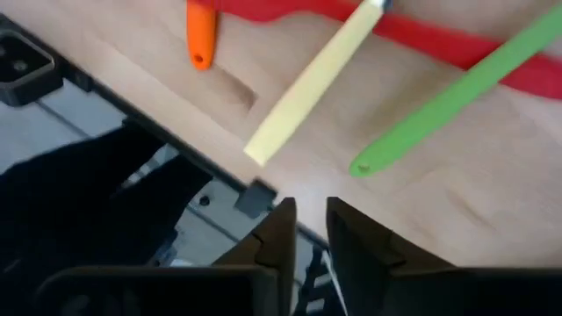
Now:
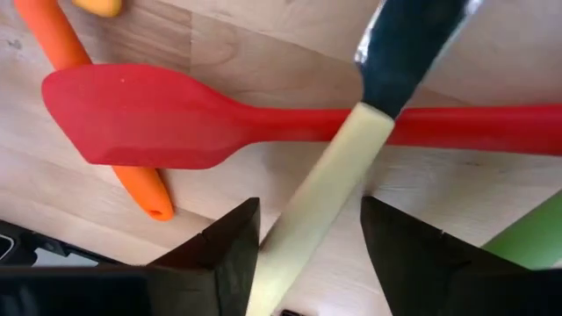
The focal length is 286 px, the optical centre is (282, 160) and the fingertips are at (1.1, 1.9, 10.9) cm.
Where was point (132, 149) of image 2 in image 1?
out of view
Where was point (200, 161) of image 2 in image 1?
[260, 14]
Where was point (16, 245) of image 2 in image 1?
[55, 66]
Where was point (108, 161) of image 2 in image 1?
out of view
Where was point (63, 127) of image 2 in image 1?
out of view
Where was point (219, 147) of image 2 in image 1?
[278, 7]
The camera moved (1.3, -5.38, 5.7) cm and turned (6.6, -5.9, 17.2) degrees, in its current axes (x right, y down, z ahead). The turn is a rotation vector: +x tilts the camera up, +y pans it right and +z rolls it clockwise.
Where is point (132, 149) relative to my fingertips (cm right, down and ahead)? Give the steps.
In image 1: out of view, so can't triangulate
Depth: about 9.9 cm
Right of the camera = (x - centre x) * depth / focal length = (132 - 282) * 9.9 / 286 = -5.2 cm
Down from the camera = (y - centre y) * depth / focal length = (149 - 160) * 9.9 / 286 = -0.4 cm
From the fingertips = (right, down, depth) - fingertips = (-5.2, -0.4, 9.9) - (1.1, 1.9, 10.9) = (-6.3, -2.3, -1.0) cm
Is that point where the fingertips would close? no
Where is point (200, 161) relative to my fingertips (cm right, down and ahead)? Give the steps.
In image 1: (260, 14)
Lens distortion: small
With the camera's turn undone = (260, 14) rotated by (-6.6, 5.9, -17.2) degrees = (254, 62)
Parallax in y = 62 - 161 = -99 px
Pixels from centre = 62 - 160 = -98 px
Depth = (focal length * move down - pixels from centre * move ahead) / parallax = (286 * (-5.38) - (-98) * 5.7) / (-99) = (-1538.68 - (-558.6)) / (-99) = -980.08 / (-99) = 9.9 cm
Right of the camera = (x - centre x) * depth / focal length = (200 - 282) * 9.9 / 286 = -2.8 cm
Down from the camera = (y - centre y) * depth / focal length = (161 - 160) * 9.9 / 286 = 0.0 cm
From the fingertips = (right, down, depth) - fingertips = (-2.8, 0.0, 9.9) - (1.1, 1.9, 10.9) = (-3.9, -1.9, -1.0) cm
Is that point where the fingertips would close? no
